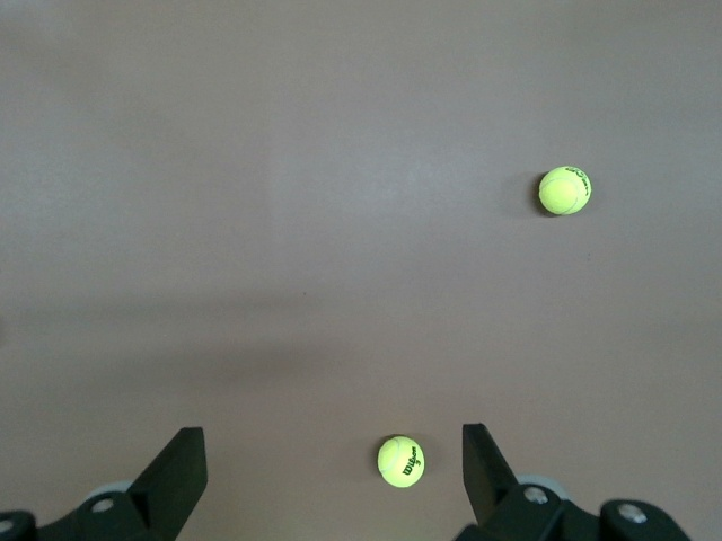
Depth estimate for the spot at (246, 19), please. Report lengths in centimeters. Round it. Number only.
59
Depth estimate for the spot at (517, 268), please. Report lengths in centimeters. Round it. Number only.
65
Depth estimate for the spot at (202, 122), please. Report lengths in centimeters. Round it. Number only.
60
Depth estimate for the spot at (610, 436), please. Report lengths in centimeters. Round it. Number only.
69
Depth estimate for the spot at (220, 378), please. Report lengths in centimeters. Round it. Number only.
64
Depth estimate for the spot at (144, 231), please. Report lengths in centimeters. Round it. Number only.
61
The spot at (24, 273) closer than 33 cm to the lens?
No
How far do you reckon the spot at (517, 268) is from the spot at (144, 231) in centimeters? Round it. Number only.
54
